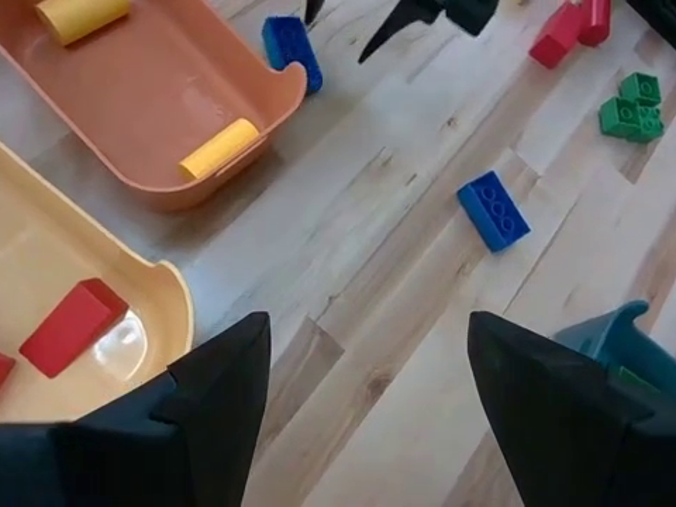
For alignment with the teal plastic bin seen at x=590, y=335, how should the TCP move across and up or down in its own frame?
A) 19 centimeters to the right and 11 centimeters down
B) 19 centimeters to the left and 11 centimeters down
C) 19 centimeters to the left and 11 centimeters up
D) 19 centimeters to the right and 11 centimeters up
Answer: A
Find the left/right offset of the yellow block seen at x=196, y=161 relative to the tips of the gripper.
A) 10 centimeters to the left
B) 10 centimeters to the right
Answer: A
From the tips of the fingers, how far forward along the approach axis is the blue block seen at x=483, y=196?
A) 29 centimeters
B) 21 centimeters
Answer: A
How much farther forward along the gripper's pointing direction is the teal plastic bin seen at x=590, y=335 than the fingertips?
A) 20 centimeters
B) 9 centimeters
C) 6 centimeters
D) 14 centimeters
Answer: A
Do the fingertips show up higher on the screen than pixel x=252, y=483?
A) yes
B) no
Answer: A
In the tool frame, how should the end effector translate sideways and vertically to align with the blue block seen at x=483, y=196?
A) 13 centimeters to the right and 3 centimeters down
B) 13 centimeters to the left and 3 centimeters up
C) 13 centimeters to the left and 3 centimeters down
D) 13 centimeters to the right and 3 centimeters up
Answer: A
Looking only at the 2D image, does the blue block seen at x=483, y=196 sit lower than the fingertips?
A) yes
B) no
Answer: B
